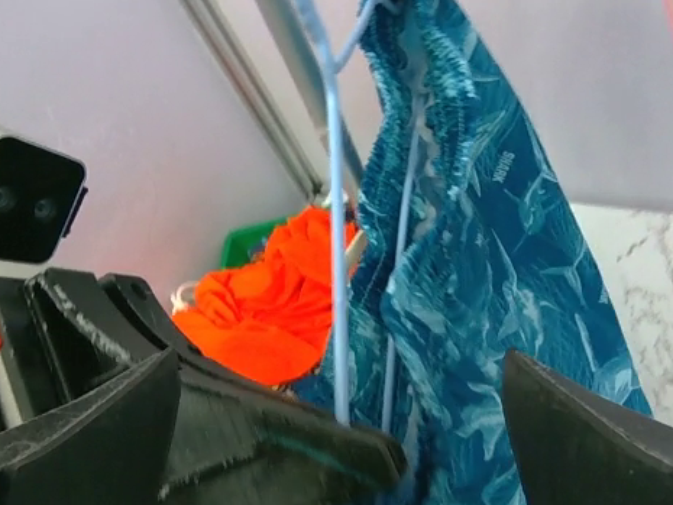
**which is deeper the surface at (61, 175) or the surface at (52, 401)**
surface at (61, 175)

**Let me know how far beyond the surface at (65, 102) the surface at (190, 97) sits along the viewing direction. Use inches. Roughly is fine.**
5

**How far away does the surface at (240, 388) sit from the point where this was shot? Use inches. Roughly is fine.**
7

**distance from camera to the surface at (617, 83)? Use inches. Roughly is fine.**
23

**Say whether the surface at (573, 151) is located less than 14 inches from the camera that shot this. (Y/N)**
N.

